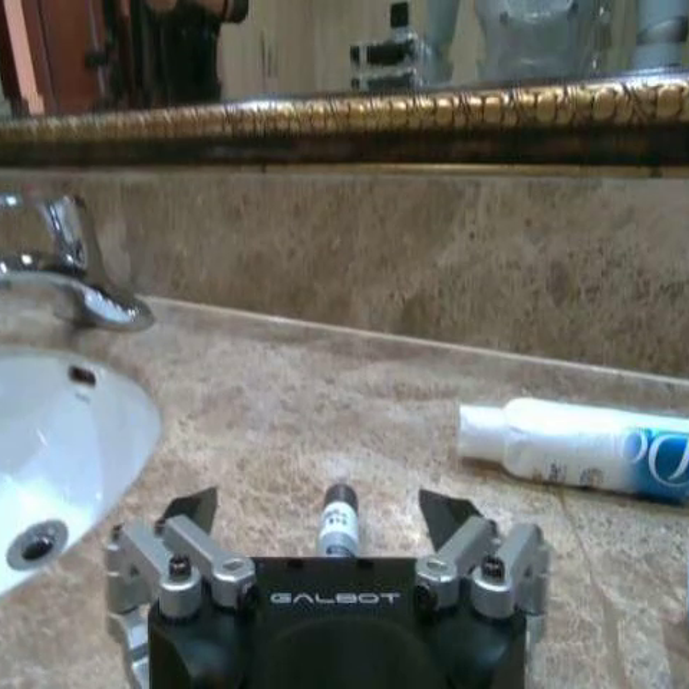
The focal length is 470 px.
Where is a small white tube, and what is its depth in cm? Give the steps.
Location: (338, 520)
Endpoints: (320, 519), (358, 519)
Apparent size = 358 - 320 = 38 px
Physical size ≈ 2.1 cm
Depth = focal length · physical size / apparent size = 470 · 2.1 / 38 = 26.0 cm
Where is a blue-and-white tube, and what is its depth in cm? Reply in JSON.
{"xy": [587, 447], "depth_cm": 28.0}
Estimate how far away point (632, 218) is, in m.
0.372
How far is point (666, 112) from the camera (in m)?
0.340
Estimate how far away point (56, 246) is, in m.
0.525
